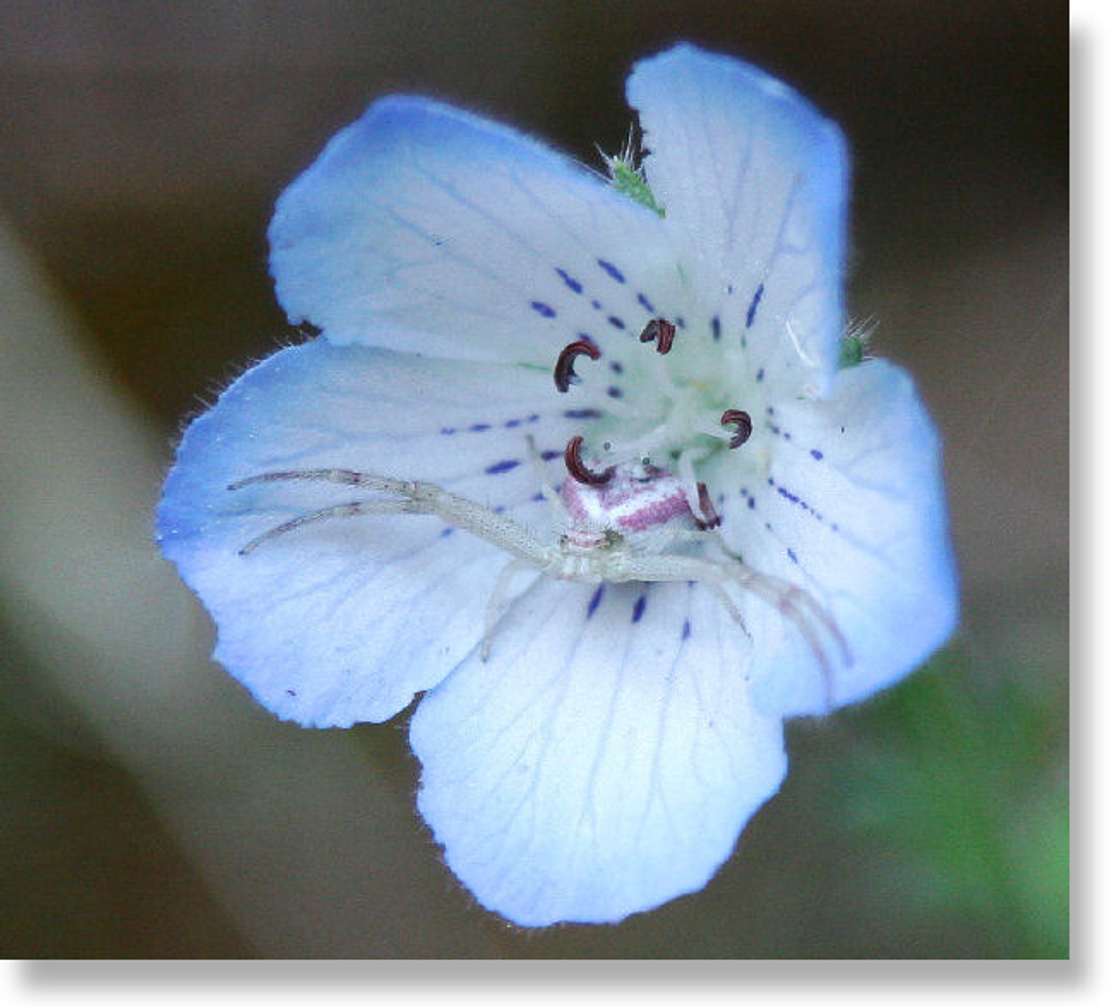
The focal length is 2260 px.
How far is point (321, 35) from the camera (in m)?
0.099
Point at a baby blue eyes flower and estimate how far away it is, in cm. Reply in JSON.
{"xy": [569, 484], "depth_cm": 7.5}
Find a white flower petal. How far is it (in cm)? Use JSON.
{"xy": [353, 569], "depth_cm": 7.5}
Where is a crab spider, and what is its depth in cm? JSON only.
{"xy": [588, 540], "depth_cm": 7.1}
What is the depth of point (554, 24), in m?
0.095
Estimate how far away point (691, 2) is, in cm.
9.6
